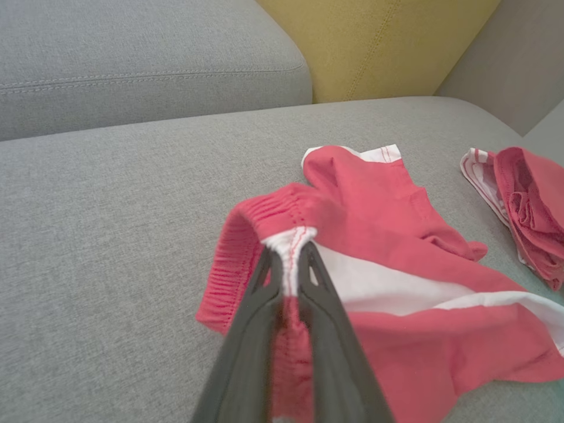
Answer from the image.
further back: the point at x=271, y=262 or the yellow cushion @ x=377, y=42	yellow cushion @ x=377, y=42
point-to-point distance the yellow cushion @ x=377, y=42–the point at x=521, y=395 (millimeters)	512
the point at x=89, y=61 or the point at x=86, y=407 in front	point at x=86, y=407
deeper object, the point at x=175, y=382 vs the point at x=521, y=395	point at x=521, y=395
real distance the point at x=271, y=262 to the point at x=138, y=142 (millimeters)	217
